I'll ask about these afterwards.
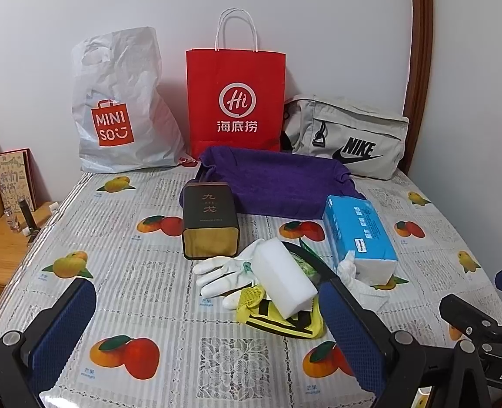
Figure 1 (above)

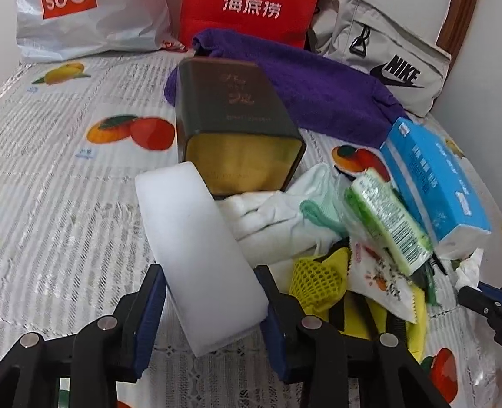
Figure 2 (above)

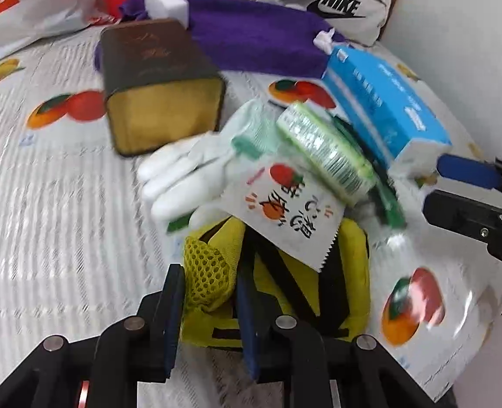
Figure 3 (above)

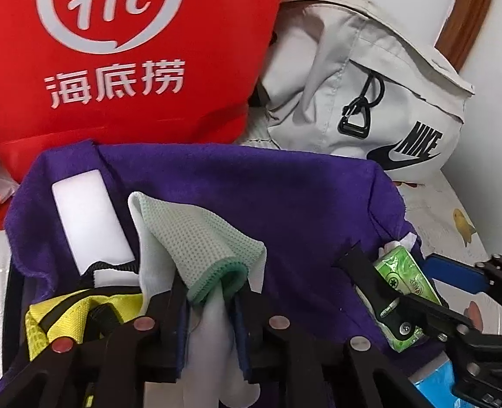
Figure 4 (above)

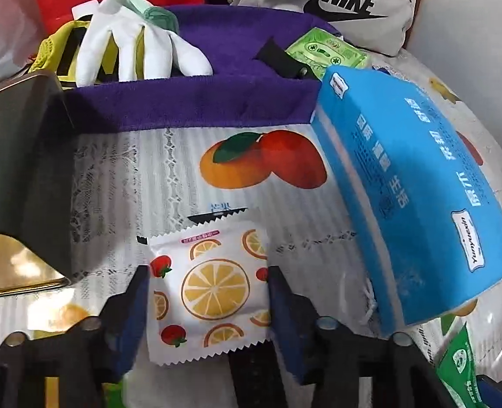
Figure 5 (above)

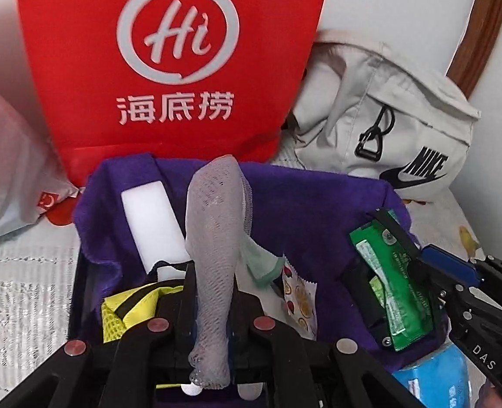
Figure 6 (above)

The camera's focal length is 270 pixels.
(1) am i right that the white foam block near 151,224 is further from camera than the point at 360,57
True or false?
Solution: false
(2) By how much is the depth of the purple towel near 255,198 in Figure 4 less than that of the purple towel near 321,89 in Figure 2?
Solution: 0.148 metres
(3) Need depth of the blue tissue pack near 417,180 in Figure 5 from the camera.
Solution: 0.104 metres
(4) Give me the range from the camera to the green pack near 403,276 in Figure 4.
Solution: 0.183 metres
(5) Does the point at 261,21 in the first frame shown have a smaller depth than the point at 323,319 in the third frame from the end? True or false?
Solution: false
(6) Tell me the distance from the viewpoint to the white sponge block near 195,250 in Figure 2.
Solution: 0.099 metres
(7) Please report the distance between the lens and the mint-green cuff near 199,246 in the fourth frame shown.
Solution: 0.105 metres
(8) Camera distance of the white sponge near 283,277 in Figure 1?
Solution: 0.268 metres
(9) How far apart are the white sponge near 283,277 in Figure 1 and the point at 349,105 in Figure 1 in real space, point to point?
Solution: 0.520 metres
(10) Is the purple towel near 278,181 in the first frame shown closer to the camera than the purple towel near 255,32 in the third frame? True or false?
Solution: false
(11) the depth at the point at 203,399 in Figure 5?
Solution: 0.091 metres
